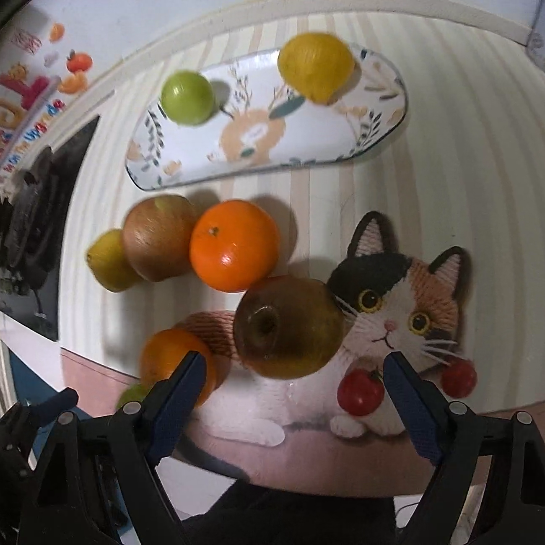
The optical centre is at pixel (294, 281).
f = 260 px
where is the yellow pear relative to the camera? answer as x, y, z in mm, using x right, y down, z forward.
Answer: -158, -17, 178
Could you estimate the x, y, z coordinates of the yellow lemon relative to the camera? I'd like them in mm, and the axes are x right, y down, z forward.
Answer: 17, -161, 142
